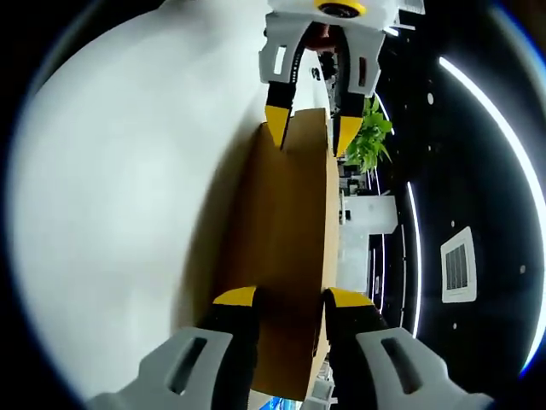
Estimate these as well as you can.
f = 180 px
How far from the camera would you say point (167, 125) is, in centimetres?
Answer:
10 cm
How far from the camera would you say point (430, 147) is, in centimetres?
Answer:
248 cm
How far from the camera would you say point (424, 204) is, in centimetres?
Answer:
301 cm
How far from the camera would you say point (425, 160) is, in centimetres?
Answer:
279 cm
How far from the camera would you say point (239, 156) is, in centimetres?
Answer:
20 cm
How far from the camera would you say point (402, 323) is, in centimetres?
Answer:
331 cm
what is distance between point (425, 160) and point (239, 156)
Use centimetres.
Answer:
403 cm
